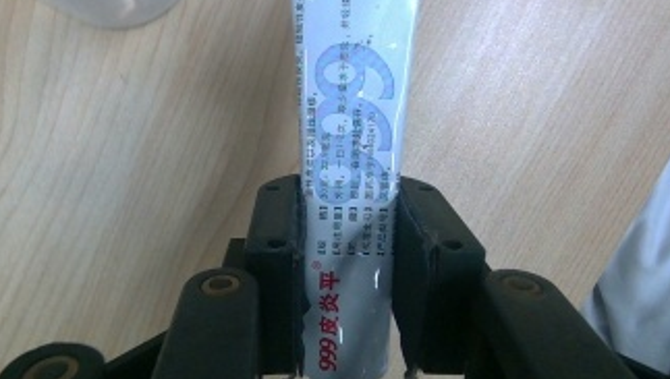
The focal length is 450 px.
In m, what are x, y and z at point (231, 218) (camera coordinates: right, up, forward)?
(-0.038, -0.011, 0.161)

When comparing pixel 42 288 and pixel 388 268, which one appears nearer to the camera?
pixel 388 268

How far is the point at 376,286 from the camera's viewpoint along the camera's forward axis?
0.091 m

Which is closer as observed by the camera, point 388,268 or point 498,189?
point 388,268

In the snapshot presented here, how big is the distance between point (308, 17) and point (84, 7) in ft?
0.377

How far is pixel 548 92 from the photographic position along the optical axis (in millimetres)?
164

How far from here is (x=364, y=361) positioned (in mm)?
94

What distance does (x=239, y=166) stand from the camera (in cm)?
16.0

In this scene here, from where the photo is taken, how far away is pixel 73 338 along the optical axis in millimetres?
162

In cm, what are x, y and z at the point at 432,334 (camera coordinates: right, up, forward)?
(1.7, -2.5, 7.9)

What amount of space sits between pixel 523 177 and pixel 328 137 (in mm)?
109

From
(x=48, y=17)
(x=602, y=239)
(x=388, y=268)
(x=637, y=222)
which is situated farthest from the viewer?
(x=637, y=222)

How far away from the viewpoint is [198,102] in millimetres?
157

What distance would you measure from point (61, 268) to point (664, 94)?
8.92 inches

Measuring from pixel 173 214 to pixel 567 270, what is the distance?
0.147 metres

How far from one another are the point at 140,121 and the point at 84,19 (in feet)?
0.128

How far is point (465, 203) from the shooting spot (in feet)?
0.547

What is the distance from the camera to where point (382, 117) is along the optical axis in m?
0.082

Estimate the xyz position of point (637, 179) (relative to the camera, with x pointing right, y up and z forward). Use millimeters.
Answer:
(109, 4, 170)

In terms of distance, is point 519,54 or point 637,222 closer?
point 519,54

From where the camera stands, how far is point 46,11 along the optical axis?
150 millimetres

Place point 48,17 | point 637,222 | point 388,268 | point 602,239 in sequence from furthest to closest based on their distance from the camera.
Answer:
point 637,222, point 602,239, point 48,17, point 388,268

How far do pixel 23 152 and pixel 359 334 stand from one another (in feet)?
0.457
